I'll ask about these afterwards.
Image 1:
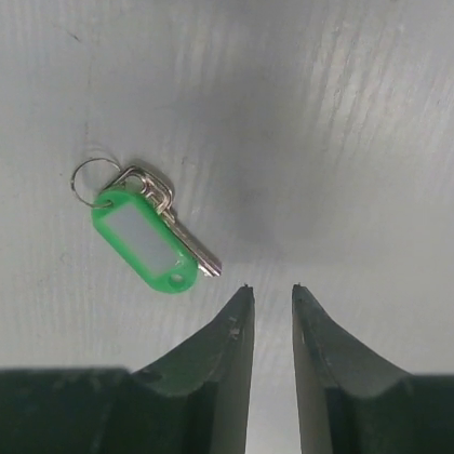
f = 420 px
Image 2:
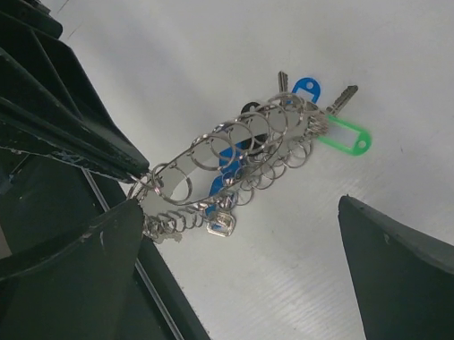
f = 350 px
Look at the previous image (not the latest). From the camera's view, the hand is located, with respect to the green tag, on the right.
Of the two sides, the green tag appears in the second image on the right.
